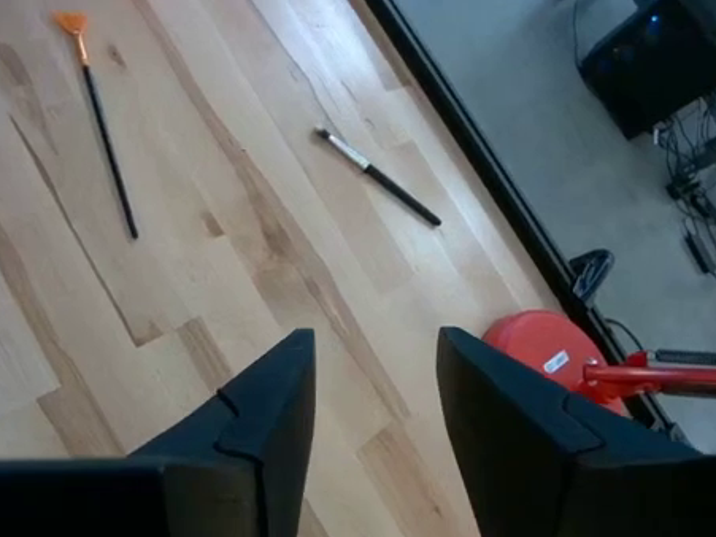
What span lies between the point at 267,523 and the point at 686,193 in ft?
10.008

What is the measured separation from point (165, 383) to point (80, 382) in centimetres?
4.6

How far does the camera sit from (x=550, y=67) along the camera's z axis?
2.478 meters

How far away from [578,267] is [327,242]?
27.3 cm

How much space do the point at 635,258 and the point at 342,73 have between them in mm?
2108

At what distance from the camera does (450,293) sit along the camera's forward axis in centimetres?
44.1

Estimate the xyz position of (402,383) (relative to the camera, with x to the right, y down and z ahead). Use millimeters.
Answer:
(32, 85, 384)

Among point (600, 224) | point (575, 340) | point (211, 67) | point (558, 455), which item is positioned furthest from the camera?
point (600, 224)

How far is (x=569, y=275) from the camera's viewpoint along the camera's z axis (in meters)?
0.505

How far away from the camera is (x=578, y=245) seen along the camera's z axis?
2043 mm

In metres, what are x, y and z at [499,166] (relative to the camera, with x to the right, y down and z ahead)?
(0.139, -0.101, 0.514)

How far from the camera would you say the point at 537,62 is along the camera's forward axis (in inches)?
96.12

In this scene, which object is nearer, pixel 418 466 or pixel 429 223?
pixel 418 466

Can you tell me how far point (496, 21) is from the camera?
2.407 metres

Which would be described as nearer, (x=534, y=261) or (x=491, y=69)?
(x=534, y=261)

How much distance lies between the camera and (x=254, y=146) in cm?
39.6

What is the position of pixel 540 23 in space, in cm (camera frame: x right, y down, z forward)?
(91.1, -122.7, 259.8)

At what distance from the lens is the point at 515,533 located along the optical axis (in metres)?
0.076

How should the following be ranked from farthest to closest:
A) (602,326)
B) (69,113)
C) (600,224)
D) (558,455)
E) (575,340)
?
1. (600,224)
2. (602,326)
3. (575,340)
4. (69,113)
5. (558,455)

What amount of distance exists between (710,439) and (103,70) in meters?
2.354

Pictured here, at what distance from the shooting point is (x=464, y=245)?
0.471 metres

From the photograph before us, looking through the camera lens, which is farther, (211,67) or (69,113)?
(211,67)

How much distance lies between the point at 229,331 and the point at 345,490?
12.6 centimetres
